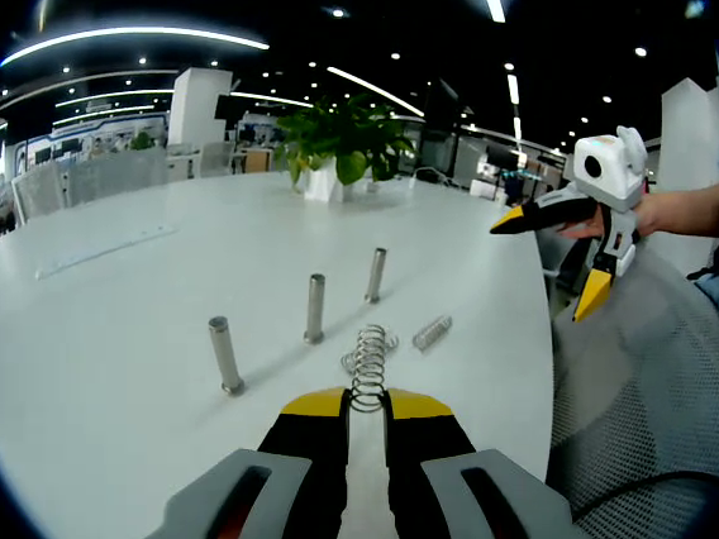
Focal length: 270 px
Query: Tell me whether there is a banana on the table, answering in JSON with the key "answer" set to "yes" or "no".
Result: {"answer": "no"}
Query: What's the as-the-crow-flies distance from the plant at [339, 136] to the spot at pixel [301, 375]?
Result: 54.5 centimetres
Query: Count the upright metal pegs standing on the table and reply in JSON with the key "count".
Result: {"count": 3}
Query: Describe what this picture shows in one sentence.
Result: A gripper with yellow-tipped fingers holds a metal spring over a white table with metal pegs, more springs and a leafy plant, while a person's hand holds another gripper at the right in an office.
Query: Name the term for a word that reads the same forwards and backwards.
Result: A palindrome
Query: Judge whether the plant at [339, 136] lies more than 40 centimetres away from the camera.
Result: yep
